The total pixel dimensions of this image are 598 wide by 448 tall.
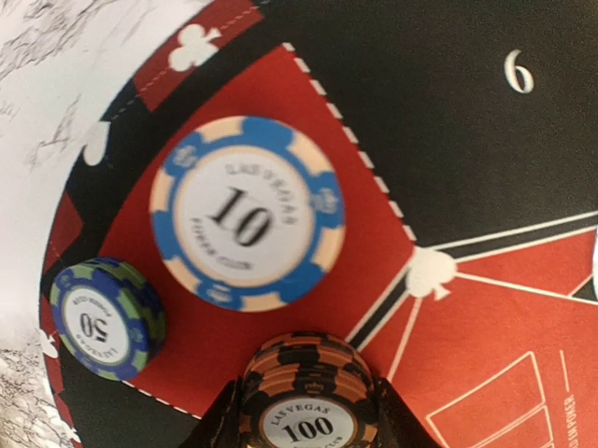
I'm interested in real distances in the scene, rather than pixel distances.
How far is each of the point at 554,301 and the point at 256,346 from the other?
0.338 ft

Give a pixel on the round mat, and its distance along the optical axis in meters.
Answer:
(486, 122), 0.076 meters

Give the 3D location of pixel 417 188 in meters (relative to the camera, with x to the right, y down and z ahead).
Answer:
(0.030, -0.011, 0.081)

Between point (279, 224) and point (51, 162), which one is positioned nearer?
point (279, 224)

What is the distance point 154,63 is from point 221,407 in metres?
0.10

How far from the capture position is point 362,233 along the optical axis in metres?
0.08

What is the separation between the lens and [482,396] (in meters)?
0.09

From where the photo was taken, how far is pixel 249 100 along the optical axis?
7.9cm

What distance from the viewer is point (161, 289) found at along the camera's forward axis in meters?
0.09

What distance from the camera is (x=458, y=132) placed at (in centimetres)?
7.7

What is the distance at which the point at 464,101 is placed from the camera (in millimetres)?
75

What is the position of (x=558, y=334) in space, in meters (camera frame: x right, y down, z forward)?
(0.094, 0.039, 0.087)

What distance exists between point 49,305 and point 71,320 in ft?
0.10

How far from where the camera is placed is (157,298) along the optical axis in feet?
0.29

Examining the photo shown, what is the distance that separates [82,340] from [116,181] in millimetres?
53

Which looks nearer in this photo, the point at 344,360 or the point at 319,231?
the point at 319,231

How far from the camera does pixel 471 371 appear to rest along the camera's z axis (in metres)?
0.09
